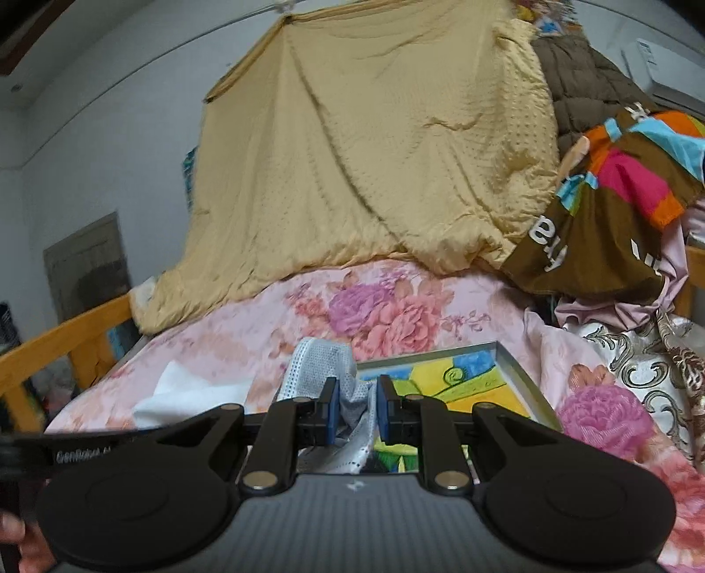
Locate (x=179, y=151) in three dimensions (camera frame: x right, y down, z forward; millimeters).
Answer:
(-773, -671, 1156)

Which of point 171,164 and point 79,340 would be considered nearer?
point 79,340

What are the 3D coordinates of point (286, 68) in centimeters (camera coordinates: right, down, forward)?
(-25.4, -84.6, 92.3)

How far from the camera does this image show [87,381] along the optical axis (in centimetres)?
49.9

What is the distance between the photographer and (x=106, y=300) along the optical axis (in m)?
1.428

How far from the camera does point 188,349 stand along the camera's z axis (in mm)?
545

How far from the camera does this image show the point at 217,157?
40.96 inches

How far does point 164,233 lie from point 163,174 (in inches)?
10.82

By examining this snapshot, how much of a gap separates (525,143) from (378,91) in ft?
1.803

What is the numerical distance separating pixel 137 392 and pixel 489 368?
544mm

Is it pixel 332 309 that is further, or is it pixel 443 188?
pixel 443 188

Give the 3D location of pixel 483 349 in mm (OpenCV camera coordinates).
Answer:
(207, 72, 508)

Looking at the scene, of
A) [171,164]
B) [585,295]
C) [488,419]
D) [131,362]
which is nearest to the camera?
[488,419]

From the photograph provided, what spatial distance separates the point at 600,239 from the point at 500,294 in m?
0.249

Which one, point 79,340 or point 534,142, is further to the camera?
point 534,142

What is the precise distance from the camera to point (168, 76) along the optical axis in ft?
3.404

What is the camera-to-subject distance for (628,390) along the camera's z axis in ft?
0.899

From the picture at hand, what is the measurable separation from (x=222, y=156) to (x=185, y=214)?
0.350 m

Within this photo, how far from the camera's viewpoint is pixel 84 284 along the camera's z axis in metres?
1.424

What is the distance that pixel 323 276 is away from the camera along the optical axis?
73.5cm

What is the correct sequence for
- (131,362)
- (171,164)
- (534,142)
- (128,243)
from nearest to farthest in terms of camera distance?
(131,362) → (534,142) → (171,164) → (128,243)

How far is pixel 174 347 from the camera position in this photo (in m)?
0.531

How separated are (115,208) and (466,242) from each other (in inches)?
63.61
